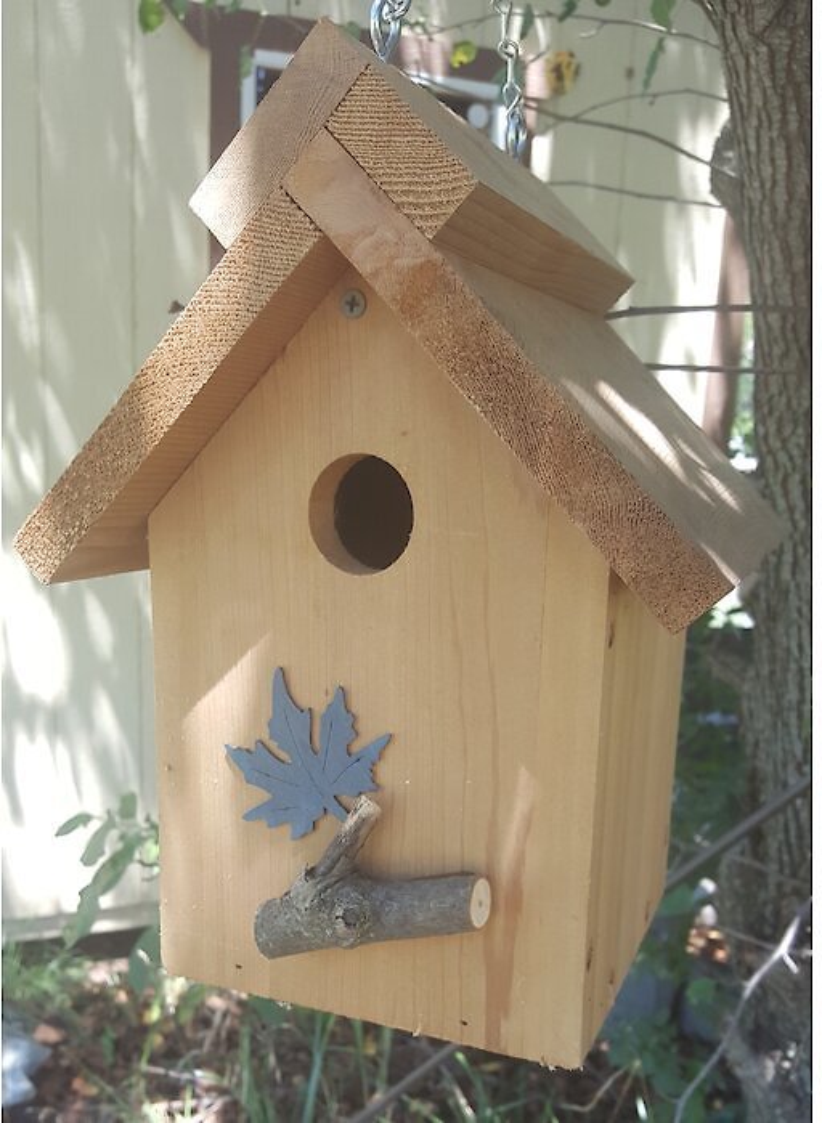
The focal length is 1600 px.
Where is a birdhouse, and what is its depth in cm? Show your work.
Position in the image: (410, 576)
Opposite edges: (337, 31), (450, 1033)
Span in the image = sqrt((450 - 337)^2 + (1033 - 31)^2) = 1008 px
Actual span ≈ 32.0 cm
Distance = focal length * actual span / span in the image = 1600 * 32.0 / 1008 = 50.8 cm
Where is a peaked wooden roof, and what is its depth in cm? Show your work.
Position in the image: (453, 305)
Opposite edges: (215, 273), (774, 517)
Span in the image = sqrt((774 - 215)^2 + (517 - 273)^2) = 610 px
Actual span ≈ 18.1 cm
Distance = focal length * actual span / span in the image = 1600 * 18.1 / 610 = 47.5 cm
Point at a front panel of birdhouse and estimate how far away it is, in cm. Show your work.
Position in the image: (426, 664)
Opposite edges: (291, 344), (529, 1056)
Span in the image = sqrt((529 - 291)^2 + (1056 - 344)^2) = 751 px
Actual span ≈ 24.2 cm
Distance = focal length * actual span / span in the image = 1600 * 24.2 / 751 = 51.6 cm
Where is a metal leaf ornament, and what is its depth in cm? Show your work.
Position in the image: (307, 764)
Opposite edges: (267, 823), (344, 692)
Span in the image = sqrt((344 - 267)^2 + (823 - 692)^2) = 152 px
Actual span ≈ 5.0 cm
Distance = focal length * actual span / span in the image = 1600 * 5.0 / 152 = 52.6 cm
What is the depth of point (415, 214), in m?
0.455
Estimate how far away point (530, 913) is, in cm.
50.7
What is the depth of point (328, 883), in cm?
50.9
